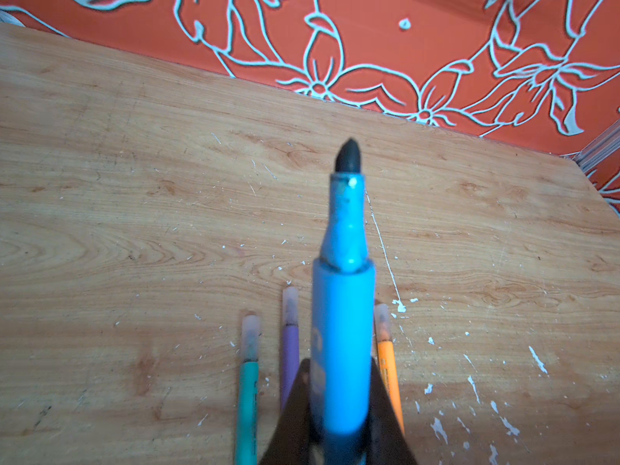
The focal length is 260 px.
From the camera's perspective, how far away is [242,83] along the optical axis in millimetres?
452

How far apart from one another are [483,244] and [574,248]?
7.62 inches

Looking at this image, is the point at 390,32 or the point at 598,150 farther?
the point at 598,150

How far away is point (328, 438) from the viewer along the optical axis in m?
0.070

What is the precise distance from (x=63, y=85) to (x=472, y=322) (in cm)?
59.3

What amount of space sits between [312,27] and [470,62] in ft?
0.967

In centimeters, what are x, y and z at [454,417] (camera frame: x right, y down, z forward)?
(13.8, 16.4, 24.2)

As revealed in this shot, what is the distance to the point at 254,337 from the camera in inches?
9.43

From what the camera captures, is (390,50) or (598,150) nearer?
(390,50)

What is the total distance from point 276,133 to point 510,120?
522mm

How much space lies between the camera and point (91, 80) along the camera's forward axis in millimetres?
384

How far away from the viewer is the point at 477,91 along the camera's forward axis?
49.2cm

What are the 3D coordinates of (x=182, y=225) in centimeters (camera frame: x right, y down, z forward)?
(-13.6, -0.7, 29.4)

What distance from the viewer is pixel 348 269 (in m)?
0.056

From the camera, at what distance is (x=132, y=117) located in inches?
14.28

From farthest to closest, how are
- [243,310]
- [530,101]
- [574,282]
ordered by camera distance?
[530,101]
[574,282]
[243,310]

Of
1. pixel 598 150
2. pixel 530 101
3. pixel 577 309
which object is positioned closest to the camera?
pixel 577 309

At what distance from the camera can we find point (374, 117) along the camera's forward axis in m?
0.486

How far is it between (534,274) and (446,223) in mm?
144

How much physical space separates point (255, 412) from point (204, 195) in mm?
220

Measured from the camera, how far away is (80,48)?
0.416 meters

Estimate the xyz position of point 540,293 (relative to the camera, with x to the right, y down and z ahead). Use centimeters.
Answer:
(32.2, 8.0, 34.1)

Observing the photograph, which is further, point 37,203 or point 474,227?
point 474,227
